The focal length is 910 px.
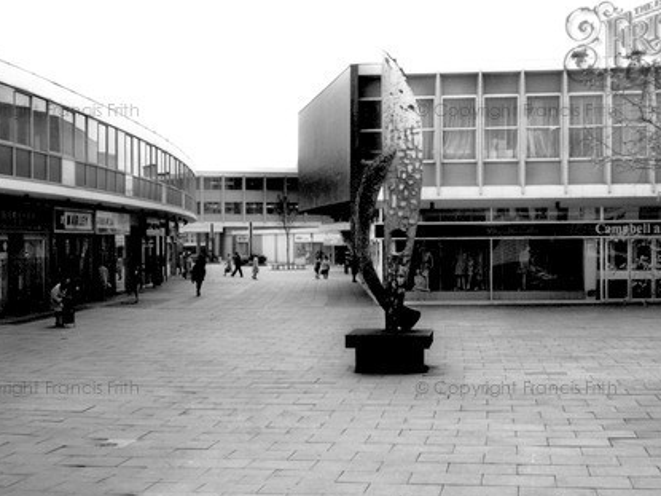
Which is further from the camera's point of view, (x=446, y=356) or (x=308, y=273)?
(x=308, y=273)

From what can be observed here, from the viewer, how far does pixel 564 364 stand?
14534mm

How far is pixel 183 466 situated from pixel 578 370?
25.3 feet

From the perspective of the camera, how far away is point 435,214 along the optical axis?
28133 millimetres

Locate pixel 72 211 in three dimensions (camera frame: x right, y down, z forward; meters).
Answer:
(-8.31, -1.18, 29.14)

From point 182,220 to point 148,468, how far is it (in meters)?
44.6

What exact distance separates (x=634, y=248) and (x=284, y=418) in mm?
21031

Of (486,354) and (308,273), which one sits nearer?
(486,354)

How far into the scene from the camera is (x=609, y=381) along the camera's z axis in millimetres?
12622

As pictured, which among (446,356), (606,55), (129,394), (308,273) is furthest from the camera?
(308,273)

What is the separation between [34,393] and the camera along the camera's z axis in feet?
38.8

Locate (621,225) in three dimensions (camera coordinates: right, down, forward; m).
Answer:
(8.85, -0.68, 27.95)

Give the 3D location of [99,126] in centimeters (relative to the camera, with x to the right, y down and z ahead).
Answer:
(-773, -405, 3027)

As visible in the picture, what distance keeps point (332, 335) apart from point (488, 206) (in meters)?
10.5

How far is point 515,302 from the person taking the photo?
28.5m

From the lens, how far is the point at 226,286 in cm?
4117

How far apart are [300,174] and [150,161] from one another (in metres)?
7.98

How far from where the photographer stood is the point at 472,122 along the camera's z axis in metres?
27.7

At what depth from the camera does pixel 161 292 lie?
36.4 metres

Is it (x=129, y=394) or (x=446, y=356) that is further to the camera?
(x=446, y=356)

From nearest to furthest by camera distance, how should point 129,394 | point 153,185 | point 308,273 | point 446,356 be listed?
point 129,394
point 446,356
point 153,185
point 308,273

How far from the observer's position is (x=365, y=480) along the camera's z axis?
7.36 metres

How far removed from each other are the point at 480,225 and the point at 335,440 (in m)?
19.6
